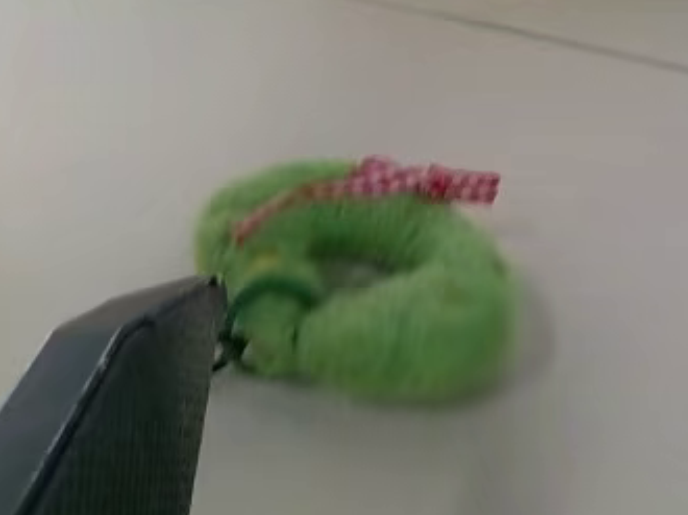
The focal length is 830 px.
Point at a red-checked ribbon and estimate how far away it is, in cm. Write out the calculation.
Position in the image: (376, 180)
Endpoints: (259, 207), (479, 172)
Span in the image = sqrt((479 - 259)^2 + (207 - 172)^2) = 223 px
Real span ≈ 5.4 cm
Distance from the camera = focal length * real span / span in the image = 830 * 5.4 / 223 = 20.1 cm
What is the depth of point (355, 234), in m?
0.191
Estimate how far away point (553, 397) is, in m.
0.171
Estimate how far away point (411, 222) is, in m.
0.189
